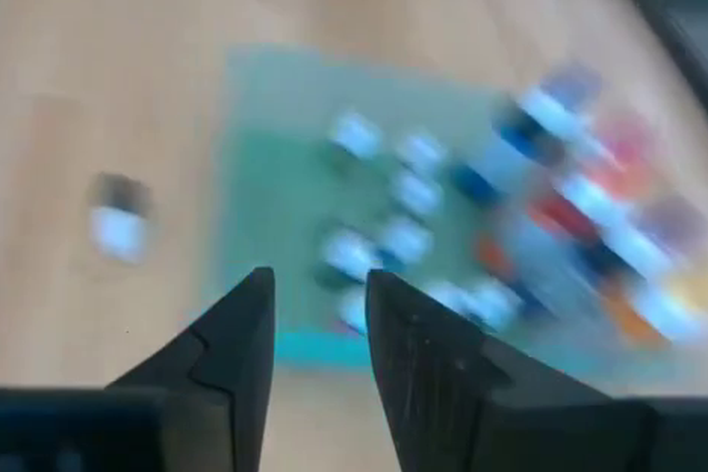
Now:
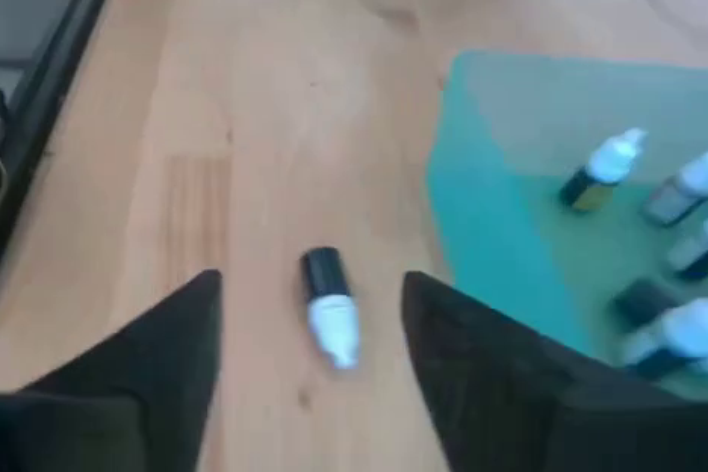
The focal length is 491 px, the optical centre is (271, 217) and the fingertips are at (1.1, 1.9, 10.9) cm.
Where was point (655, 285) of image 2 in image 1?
[344, 221]
